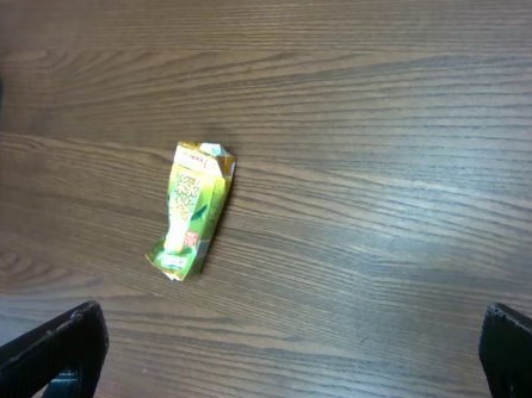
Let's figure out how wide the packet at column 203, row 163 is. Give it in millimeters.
50 mm
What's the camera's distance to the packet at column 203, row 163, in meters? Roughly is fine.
0.39 m
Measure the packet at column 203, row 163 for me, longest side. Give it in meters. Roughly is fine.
0.14 m
